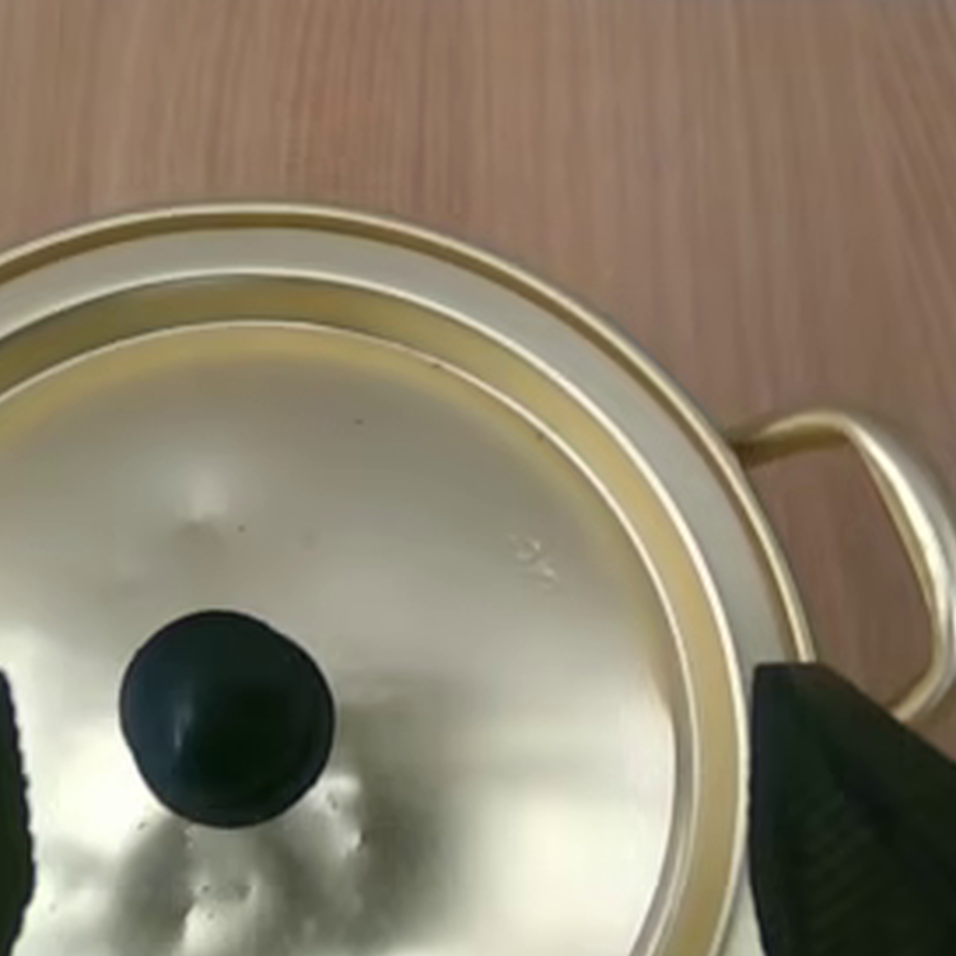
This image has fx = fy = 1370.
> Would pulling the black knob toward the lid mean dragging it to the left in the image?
no
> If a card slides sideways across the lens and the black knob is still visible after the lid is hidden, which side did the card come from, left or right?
right
